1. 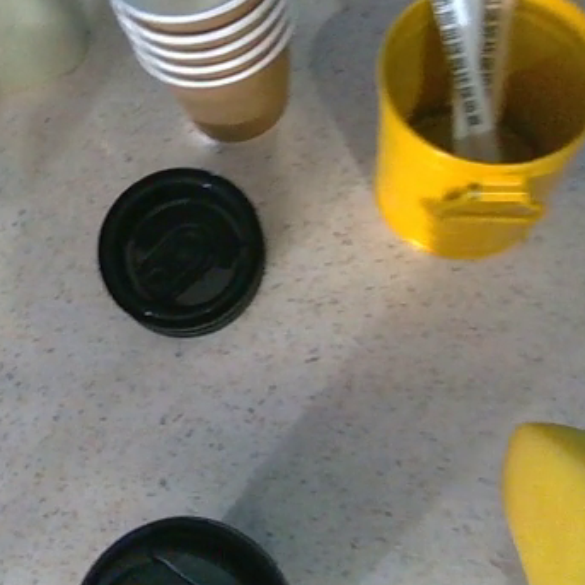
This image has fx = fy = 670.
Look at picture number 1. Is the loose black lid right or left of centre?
left
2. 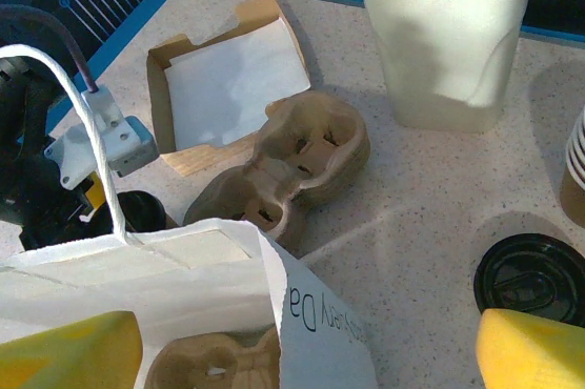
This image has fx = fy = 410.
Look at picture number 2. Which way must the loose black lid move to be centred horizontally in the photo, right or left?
left
